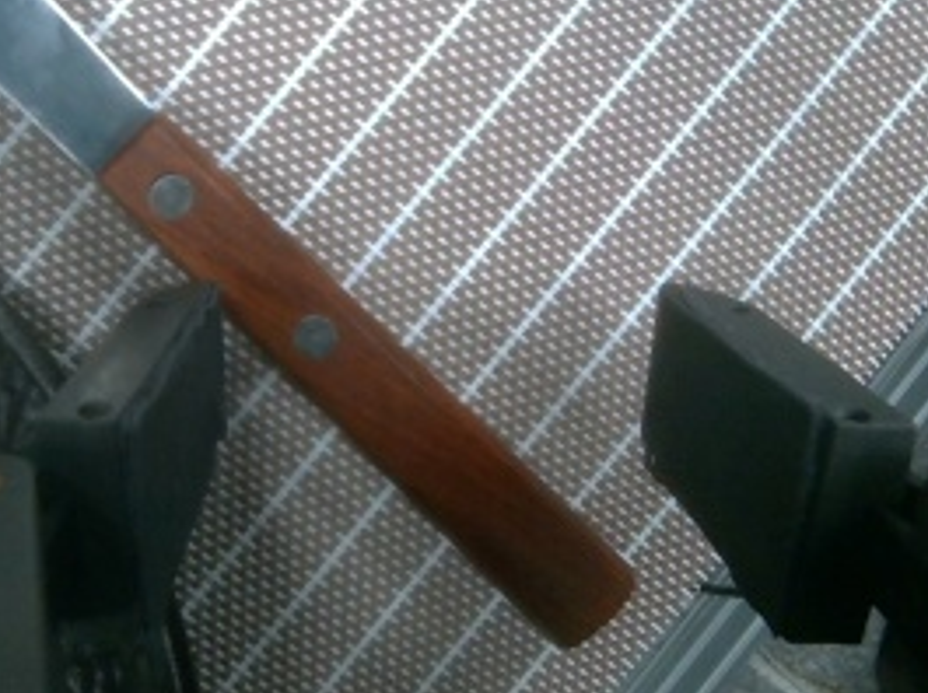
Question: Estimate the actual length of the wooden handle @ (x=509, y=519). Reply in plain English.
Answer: The physical length of the wooden handle @ (x=509, y=519) comes to roughly 3.9 inches.

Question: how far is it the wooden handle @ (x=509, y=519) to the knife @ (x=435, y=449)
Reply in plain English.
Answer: A straight line from the wooden handle @ (x=509, y=519) to the knife @ (x=435, y=449) would be 0.6 inches long.

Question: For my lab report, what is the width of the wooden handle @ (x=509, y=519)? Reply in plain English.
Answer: The real-world width of the wooden handle @ (x=509, y=519) is close to 0.6 inches.

